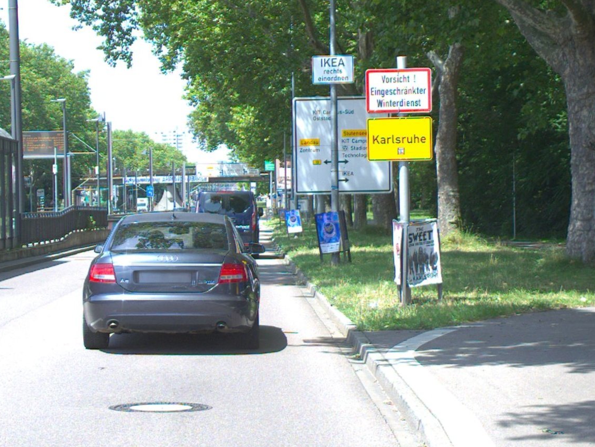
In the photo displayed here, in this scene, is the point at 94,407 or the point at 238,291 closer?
the point at 94,407

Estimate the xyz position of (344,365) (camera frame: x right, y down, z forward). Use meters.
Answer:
(0.44, 1.34, 17.03)

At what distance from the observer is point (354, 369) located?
16751mm

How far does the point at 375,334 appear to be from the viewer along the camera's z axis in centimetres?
1940

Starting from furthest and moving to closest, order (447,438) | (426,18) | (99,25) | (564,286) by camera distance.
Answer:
(99,25), (426,18), (564,286), (447,438)

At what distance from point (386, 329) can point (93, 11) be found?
49.8 meters

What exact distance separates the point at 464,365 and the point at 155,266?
3.31 meters

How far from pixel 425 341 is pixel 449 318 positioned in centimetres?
288

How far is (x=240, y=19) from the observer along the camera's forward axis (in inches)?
3083

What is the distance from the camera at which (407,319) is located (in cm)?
2170

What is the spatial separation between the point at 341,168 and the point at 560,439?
159ft

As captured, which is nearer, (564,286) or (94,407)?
(94,407)

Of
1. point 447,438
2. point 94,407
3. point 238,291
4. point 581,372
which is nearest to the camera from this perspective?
point 447,438

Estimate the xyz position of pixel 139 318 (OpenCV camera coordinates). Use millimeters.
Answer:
(-1530, 911, 17353)

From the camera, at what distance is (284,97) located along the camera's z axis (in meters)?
73.9

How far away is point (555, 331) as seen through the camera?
19886mm

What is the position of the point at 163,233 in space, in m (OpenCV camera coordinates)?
(-1.35, 0.10, 18.01)

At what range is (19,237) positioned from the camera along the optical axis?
4481 centimetres

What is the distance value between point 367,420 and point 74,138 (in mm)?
50919

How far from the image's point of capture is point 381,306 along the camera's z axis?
81.4 feet

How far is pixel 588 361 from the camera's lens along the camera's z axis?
1605cm

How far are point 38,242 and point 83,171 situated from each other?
51.7 ft

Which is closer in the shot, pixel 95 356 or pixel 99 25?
pixel 95 356
